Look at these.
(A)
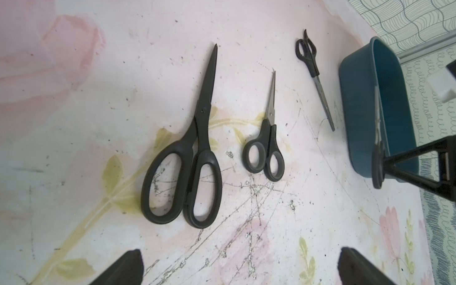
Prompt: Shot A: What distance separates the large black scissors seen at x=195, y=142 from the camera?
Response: 7.8 in

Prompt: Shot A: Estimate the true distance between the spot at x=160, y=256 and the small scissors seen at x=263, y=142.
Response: 5.8 in

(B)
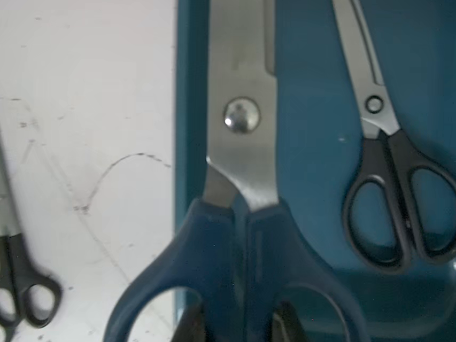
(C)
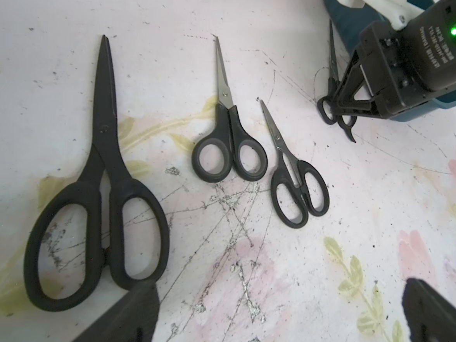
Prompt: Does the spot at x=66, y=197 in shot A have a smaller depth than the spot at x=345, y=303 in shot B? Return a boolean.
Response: False

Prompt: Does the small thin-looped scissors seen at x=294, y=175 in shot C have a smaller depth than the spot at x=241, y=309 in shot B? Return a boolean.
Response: False

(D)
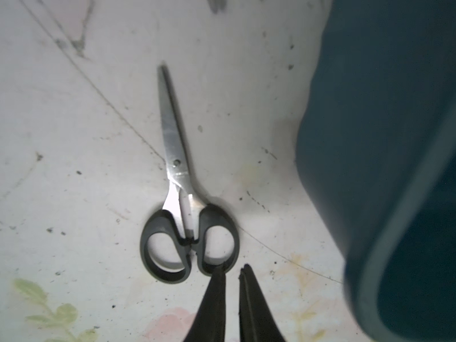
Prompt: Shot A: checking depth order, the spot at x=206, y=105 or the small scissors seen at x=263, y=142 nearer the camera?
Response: The spot at x=206, y=105

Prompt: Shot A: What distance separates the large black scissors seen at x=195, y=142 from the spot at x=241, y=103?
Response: 3.0 in

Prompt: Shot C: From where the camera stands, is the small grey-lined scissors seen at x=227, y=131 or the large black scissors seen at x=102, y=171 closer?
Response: The large black scissors

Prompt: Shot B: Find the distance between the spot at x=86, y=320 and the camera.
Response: 10.1 in

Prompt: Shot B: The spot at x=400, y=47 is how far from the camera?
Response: 7.4 in

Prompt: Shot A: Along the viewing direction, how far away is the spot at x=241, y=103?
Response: 9.5 in

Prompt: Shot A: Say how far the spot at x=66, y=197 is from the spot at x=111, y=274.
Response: 3.5 in

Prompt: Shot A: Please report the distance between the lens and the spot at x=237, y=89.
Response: 9.5 in

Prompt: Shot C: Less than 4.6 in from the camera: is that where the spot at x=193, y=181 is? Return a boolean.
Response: False

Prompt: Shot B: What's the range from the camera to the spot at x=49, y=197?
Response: 9.5 in

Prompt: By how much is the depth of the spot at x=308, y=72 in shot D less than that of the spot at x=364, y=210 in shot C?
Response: 6.7 in

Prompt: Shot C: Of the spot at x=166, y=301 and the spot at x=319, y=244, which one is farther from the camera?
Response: The spot at x=319, y=244

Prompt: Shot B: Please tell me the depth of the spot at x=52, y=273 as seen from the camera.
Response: 10.0 in

